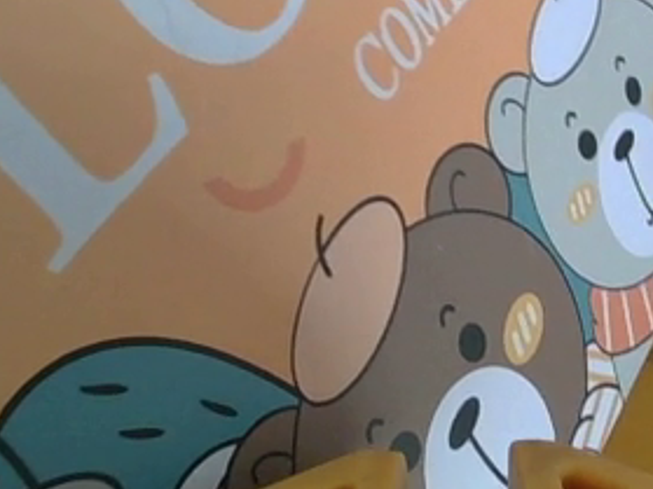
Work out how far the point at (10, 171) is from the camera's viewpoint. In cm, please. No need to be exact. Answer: roughly 8 centimetres
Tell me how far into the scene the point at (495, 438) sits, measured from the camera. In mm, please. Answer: roughly 122 millimetres
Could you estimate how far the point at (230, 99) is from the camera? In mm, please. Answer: roughly 92 millimetres
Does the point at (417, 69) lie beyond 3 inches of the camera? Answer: yes
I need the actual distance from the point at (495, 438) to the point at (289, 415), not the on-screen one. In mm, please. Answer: roughly 35 millimetres
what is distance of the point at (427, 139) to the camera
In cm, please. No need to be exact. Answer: roughly 11 centimetres
